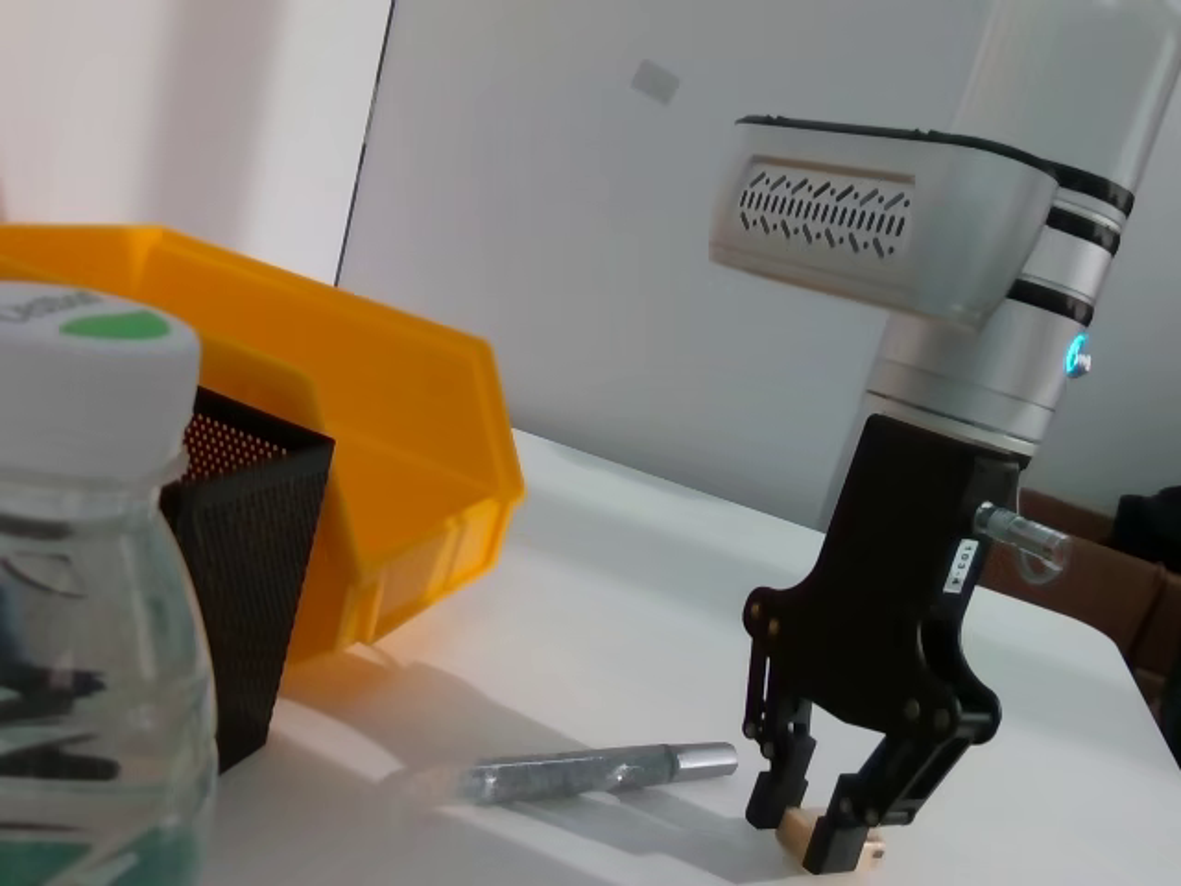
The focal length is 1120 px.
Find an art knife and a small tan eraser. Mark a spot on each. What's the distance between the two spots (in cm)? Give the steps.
Art knife: at (600, 768), depth ~ 40.0 cm
Small tan eraser: at (803, 833), depth ~ 38.9 cm
Gap in the image plane ~ 7.2 cm
Depth gap = 40.0 - 38.9 = 1.1 cm
Total distance = sqrt(gap in the image plane**2 + depth gap**2) = sqrt(7.2**2 + 1.1**2) = 7.3 cm
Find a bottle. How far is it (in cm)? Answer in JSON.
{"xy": [93, 611], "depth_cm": 15.0}
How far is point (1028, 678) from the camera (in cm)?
60.8
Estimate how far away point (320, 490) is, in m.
0.344
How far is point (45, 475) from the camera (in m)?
0.139
